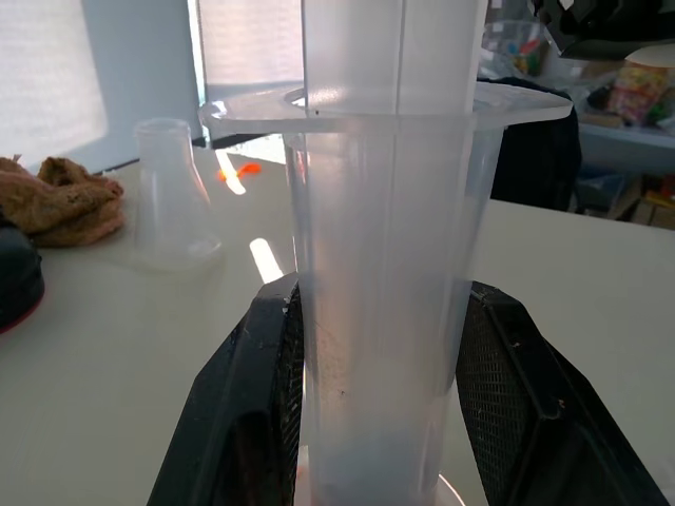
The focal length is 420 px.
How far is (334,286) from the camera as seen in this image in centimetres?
8.0

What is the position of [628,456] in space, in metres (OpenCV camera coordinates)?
(0.041, 0.029, 0.058)

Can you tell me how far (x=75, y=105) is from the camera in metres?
0.745

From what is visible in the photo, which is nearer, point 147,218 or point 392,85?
point 392,85

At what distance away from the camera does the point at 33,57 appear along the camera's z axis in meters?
0.669

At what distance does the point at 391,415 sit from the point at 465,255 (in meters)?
0.038

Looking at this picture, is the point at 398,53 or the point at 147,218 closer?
the point at 398,53

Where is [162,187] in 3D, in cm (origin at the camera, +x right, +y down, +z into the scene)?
(-15.8, -6.1, 37.6)

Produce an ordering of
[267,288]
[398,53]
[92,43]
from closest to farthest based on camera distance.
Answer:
[398,53] < [267,288] < [92,43]

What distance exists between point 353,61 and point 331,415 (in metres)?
0.073

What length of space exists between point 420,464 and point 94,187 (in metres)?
0.483

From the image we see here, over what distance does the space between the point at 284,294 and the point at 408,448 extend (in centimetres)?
4.6

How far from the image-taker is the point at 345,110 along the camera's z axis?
2.74 inches

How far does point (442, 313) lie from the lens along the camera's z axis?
8.0cm

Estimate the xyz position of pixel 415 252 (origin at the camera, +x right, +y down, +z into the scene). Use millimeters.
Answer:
(13, 0, 74)

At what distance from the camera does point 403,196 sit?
2.74 inches

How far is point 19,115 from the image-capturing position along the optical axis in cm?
67.4

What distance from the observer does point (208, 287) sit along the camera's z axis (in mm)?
387

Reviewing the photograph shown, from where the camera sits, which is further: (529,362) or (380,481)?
(380,481)

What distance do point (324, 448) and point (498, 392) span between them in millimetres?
49

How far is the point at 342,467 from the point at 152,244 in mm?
352

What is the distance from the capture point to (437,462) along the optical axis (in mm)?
101

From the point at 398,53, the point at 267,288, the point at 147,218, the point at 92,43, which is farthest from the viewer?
the point at 92,43
